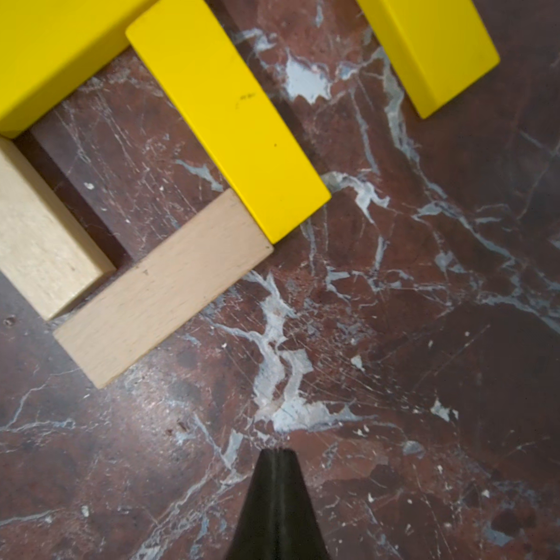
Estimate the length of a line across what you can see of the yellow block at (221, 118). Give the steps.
Actual size: about 3.0 cm
Edges: (196, 136), (262, 90)
Apparent size = sqrt((262 - 196)^2 + (136 - 90)^2) = 80 px
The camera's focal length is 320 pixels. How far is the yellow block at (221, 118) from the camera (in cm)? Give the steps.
Depth = focal length * actual size / apparent size = 320 * 3.0 / 80 = 12.0 cm
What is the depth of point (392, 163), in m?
0.14
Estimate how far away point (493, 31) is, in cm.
13.7
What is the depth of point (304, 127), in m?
0.14
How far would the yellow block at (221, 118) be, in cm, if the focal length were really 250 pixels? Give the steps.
Depth = focal length * actual size / apparent size = 250 * 3.0 / 80 = 9.4 cm
